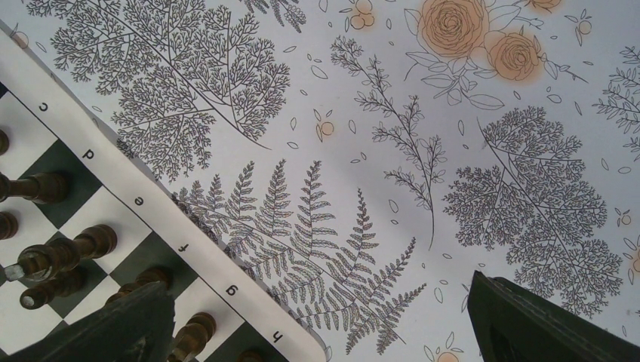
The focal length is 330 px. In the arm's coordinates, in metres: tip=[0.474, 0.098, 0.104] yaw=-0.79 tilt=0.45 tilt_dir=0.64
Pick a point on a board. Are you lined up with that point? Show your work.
Board: pixel (116, 199)
Going straight down, the gripper lands at: (319, 242)
Offset right in the image ≈ -0.115 m
Offset up in the image ≈ 0.027 m
Image right, in the arm's axes = (cos(yaw), sin(yaw)) = (cos(-0.79), sin(-0.79)) = (0.704, -0.710)
Image up, in the arm's axes = (-sin(yaw), cos(yaw)) = (0.710, 0.704)
Move = offset right × image right + offset up × image up = -0.115 × (0.704, -0.710) + 0.027 × (0.710, 0.704) = (-0.062, 0.101) m
Goal = tip + move = (0.474, 0.098) + (-0.062, 0.101) = (0.412, 0.199) m
Distance to move = √((-0.062)² + 0.101²) = 0.119 m
Lined up (within 0.02 m)? 0.119 ≥ 0.02, so no
